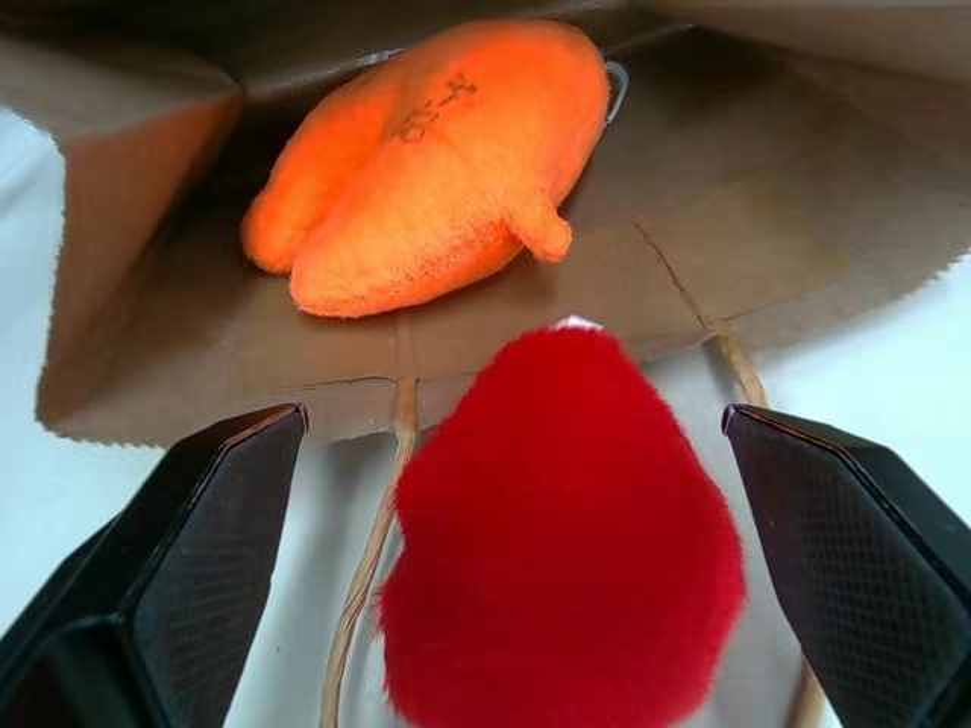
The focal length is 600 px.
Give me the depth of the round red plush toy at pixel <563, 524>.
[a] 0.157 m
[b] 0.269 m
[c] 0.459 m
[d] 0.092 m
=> [d] 0.092 m
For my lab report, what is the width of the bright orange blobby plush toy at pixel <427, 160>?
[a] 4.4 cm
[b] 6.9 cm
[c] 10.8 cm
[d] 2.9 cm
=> [c] 10.8 cm
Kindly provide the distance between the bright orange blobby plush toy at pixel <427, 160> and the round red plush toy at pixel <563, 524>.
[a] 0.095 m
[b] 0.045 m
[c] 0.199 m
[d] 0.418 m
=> [a] 0.095 m
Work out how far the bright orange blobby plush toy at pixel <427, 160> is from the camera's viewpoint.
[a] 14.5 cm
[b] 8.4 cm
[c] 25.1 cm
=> [a] 14.5 cm
